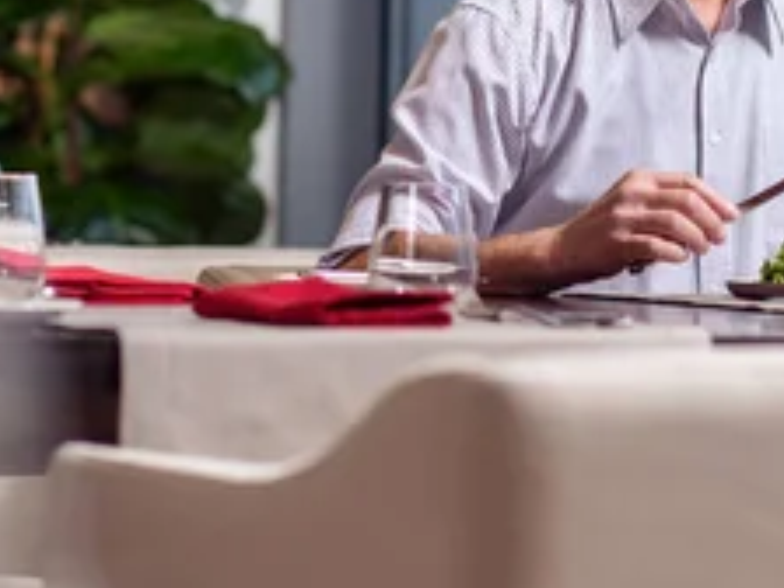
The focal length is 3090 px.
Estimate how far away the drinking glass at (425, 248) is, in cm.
253.5
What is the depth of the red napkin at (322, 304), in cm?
240.8
